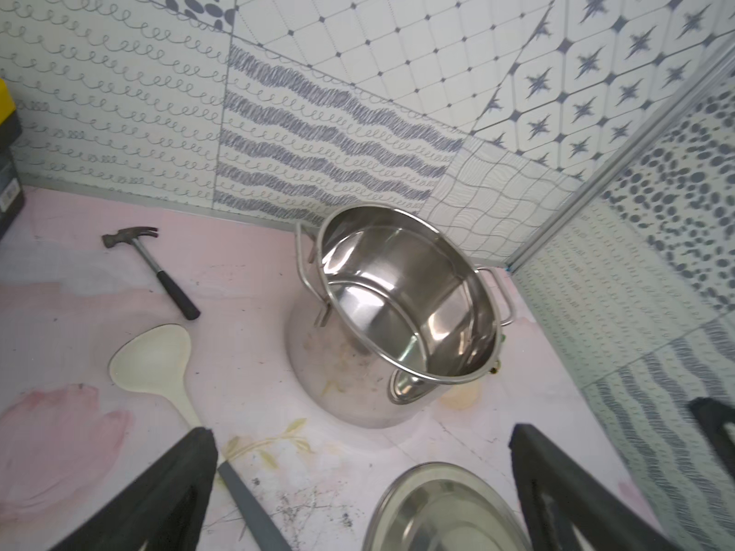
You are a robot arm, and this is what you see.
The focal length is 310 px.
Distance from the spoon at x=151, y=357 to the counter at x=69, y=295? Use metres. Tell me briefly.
0.123 meters or so.
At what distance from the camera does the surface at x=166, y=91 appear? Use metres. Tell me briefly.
Estimated at 0.414 meters.
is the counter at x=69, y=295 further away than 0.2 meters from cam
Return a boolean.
true
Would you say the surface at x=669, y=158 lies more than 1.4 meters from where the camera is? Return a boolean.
false
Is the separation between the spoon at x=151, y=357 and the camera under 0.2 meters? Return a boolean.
false
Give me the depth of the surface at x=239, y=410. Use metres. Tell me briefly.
I'd estimate 0.371 meters.
